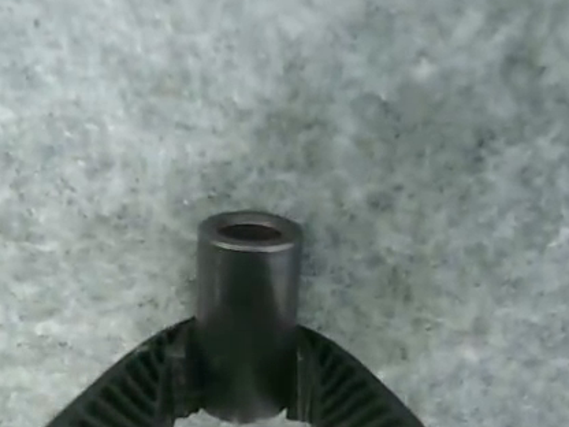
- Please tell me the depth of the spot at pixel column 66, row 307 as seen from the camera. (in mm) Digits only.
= 126
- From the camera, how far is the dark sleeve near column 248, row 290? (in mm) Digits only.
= 106
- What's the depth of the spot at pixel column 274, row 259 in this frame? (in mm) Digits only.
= 106
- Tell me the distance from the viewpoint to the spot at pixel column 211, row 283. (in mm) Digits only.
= 108
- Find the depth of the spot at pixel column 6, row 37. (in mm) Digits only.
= 116
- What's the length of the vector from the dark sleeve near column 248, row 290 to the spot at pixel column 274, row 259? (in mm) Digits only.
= 7
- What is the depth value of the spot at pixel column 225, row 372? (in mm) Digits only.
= 112
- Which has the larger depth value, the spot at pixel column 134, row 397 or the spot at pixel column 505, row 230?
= spot at pixel column 505, row 230
